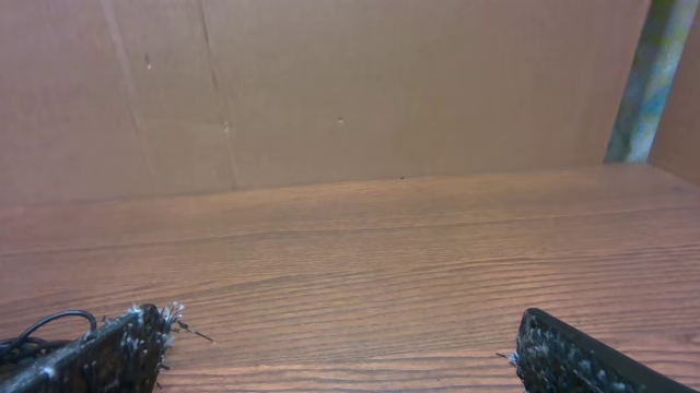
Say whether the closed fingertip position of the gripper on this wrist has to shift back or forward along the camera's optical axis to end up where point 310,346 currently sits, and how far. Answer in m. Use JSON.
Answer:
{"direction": "forward", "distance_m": 0.219}

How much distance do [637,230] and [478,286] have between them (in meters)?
0.242

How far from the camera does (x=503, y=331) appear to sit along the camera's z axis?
0.315 meters

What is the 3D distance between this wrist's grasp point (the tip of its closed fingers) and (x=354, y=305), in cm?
27.5

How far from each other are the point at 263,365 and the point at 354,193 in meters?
0.335

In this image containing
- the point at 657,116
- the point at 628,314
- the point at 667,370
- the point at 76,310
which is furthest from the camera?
the point at 657,116

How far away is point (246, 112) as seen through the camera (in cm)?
58.8

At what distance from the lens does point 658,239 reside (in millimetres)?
421

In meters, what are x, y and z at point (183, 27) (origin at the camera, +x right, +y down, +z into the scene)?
(-0.248, -0.253, 0.533)

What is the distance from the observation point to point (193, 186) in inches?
25.17

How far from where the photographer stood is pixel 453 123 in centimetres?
60.3

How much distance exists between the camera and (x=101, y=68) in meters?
0.553

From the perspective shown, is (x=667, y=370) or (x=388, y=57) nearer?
(x=667, y=370)

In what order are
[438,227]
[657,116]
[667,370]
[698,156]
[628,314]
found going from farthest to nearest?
1. [657,116]
2. [698,156]
3. [438,227]
4. [628,314]
5. [667,370]

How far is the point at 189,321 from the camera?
352 mm

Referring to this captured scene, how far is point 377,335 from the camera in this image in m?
0.320

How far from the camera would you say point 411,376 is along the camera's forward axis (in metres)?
0.282

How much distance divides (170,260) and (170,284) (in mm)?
55

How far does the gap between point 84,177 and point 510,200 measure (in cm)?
72.0

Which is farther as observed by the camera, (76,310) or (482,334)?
(76,310)

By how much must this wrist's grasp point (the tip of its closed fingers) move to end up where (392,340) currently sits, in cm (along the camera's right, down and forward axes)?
(4.0, 9.5, 22.1)

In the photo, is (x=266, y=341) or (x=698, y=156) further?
(x=698, y=156)

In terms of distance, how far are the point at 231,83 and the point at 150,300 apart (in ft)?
1.143

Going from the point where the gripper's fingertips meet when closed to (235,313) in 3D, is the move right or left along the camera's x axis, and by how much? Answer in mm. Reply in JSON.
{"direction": "left", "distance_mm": 112}

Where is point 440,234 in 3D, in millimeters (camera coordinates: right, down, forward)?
(122, 52, 465)

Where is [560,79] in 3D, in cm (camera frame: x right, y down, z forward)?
(34.9, -18.9, 57.5)

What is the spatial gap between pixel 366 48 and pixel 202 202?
0.368m
